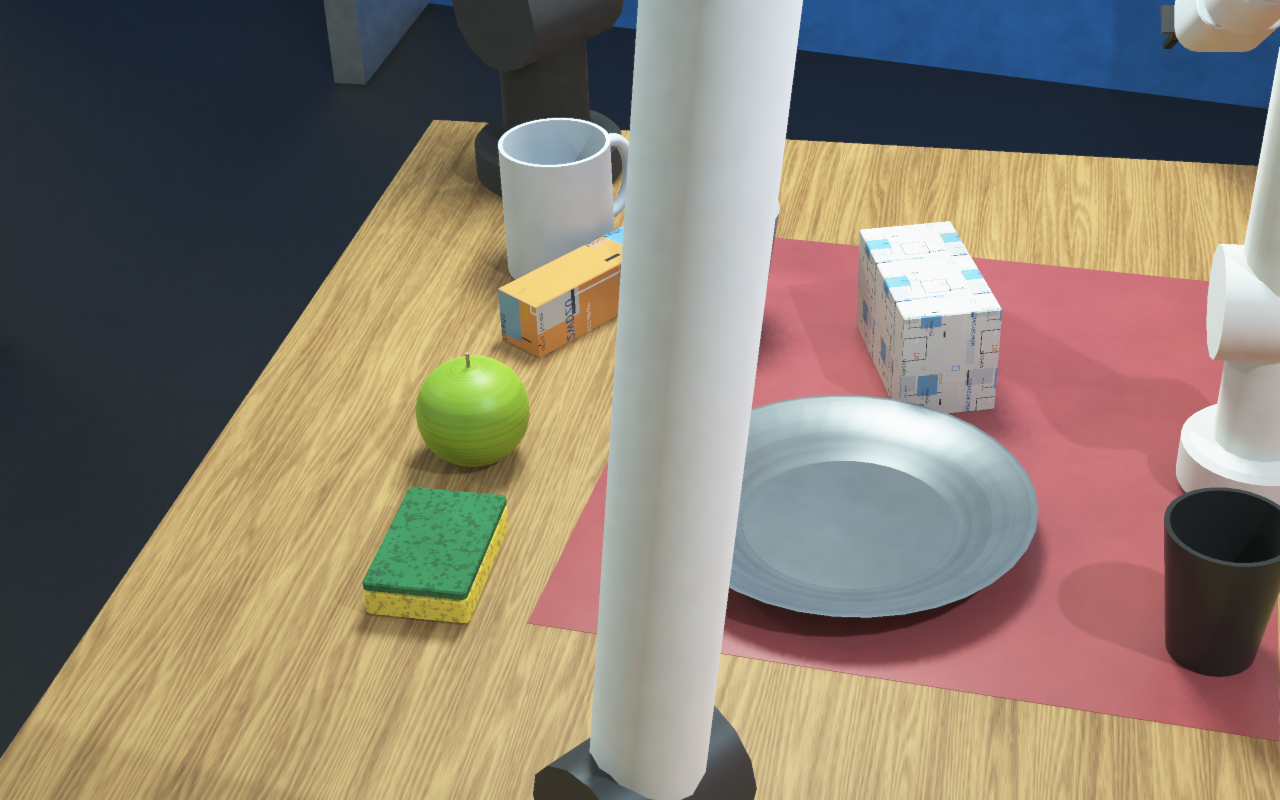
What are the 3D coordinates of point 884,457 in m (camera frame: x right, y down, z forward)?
(0.157, 0.037, 1.201)

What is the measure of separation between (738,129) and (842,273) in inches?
32.87

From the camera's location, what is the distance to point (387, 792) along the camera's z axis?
0.98 m

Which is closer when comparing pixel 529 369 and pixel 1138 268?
pixel 529 369

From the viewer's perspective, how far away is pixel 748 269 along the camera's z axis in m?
0.63

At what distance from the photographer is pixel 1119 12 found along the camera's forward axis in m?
3.48

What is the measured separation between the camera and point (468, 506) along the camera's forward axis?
1.14 m

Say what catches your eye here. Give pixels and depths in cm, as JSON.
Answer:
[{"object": "cup", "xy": [1214, 591], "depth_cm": 98.9}, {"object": "box", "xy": [928, 317], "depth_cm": 120.6}]

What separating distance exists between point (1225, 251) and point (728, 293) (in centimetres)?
55.9

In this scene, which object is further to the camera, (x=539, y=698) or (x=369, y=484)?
(x=369, y=484)

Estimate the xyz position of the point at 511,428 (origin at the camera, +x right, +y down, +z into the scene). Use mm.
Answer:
(-82, 18, 1190)

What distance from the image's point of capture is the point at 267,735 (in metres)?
1.01

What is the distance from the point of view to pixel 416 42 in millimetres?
3873

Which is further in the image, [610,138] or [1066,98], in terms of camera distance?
[1066,98]

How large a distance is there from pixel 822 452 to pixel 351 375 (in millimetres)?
343

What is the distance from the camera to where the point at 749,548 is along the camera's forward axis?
44.48 inches

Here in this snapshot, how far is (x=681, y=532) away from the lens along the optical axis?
69.6 cm

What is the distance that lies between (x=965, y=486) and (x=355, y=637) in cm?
38.6
